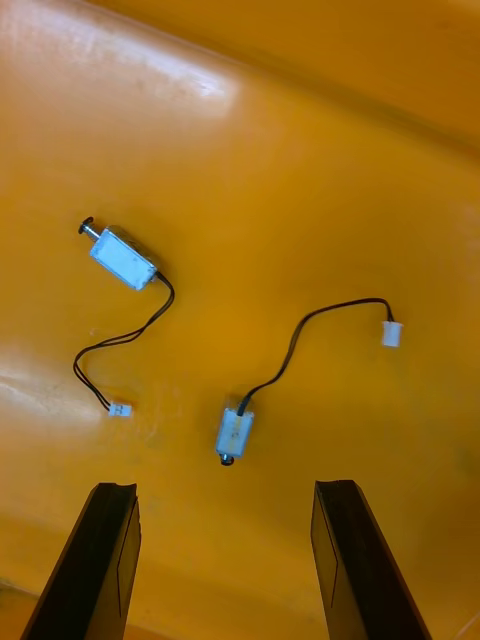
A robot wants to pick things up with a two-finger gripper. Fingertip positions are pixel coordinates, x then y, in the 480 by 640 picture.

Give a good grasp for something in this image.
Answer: [[94, 284], [149, 209]]

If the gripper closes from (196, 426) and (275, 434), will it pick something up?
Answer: Yes

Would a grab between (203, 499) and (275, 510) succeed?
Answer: No

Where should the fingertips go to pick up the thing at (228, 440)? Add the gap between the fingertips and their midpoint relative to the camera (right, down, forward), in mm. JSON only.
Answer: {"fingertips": [[193, 422], [277, 434]], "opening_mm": 34, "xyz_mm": [2, 47, 157]}

